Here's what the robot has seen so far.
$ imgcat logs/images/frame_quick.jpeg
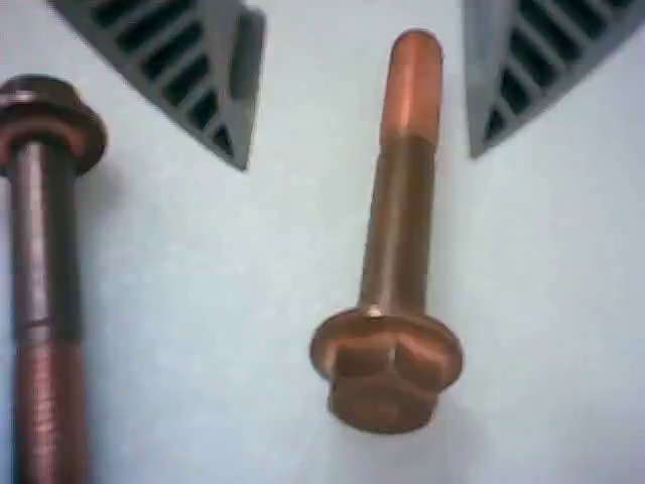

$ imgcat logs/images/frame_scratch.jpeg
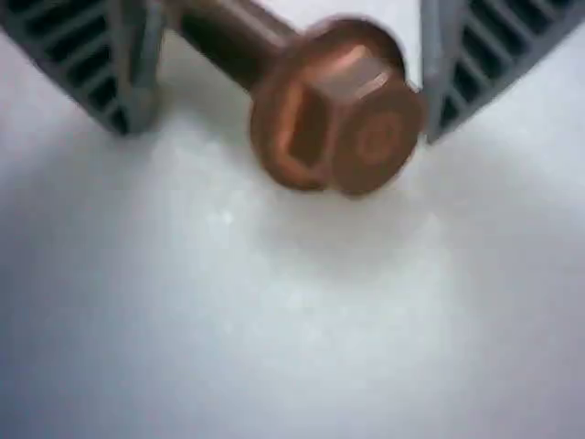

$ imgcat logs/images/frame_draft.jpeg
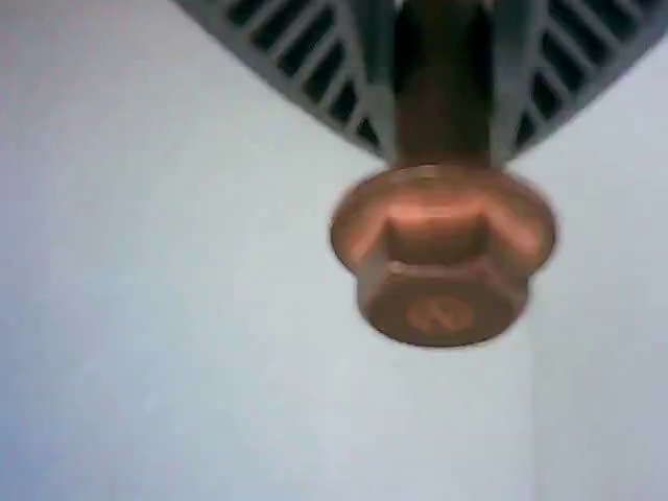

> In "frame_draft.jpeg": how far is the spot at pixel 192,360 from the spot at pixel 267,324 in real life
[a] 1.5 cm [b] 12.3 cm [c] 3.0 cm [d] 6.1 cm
d
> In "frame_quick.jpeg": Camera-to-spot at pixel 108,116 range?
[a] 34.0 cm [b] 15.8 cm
b
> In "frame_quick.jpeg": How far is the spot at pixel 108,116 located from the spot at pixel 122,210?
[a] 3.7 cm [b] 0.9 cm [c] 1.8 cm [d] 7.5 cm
a
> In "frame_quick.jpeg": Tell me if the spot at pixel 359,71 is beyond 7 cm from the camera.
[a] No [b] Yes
b
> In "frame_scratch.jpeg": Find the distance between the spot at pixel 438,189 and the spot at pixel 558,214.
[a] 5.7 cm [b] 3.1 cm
b
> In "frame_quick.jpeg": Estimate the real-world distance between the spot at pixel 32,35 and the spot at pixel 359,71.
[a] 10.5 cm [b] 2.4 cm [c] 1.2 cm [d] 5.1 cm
a
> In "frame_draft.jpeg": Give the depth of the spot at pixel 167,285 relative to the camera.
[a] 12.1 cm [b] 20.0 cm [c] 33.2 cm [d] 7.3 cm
c
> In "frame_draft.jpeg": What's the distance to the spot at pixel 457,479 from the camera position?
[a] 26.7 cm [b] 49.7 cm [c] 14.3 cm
a
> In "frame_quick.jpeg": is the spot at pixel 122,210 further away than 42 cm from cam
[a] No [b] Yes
a
